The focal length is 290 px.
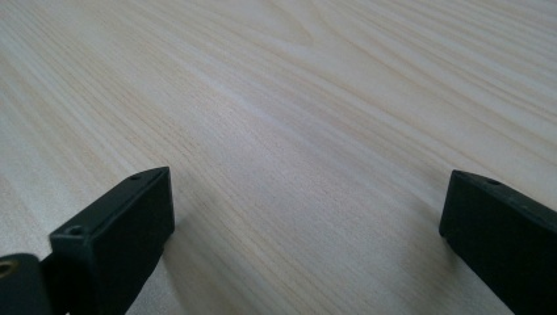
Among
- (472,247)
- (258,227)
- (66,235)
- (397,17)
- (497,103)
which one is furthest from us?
(397,17)

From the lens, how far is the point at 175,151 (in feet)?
0.367

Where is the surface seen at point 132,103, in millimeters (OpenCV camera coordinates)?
(-63, -24, 123)

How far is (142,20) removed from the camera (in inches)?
5.86

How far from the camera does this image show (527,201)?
6.5 cm

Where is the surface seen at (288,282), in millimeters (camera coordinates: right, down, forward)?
(3, 40, 90)

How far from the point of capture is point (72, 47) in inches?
5.51

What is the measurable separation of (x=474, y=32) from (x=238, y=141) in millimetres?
132

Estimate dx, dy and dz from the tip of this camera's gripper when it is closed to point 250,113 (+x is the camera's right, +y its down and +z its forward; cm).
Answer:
(-2.1, -2.5, 0.8)

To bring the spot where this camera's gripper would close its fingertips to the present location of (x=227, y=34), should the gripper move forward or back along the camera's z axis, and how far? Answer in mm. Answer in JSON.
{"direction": "forward", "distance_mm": 30}

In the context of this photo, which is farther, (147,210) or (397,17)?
(397,17)

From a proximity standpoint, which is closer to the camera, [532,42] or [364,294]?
[364,294]

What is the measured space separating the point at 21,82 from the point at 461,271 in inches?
7.66

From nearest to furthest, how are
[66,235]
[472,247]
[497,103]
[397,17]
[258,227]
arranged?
1. [66,235]
2. [472,247]
3. [258,227]
4. [497,103]
5. [397,17]

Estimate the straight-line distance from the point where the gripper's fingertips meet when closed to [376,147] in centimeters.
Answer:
3.2

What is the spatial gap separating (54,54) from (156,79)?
0.056m

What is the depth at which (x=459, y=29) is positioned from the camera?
145mm

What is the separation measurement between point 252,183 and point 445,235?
67mm

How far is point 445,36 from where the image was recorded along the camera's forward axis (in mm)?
142

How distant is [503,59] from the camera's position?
0.135m

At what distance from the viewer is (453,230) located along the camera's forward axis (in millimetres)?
79

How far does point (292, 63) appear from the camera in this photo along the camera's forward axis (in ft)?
0.437

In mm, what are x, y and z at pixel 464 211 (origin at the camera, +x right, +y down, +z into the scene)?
(50, 15, 76)

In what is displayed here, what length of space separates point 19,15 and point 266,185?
166 mm

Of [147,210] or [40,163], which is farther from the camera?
[40,163]

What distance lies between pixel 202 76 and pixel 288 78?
0.039 metres

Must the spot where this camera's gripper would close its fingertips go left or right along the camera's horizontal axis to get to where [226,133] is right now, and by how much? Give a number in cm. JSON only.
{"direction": "left", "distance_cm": 3.0}
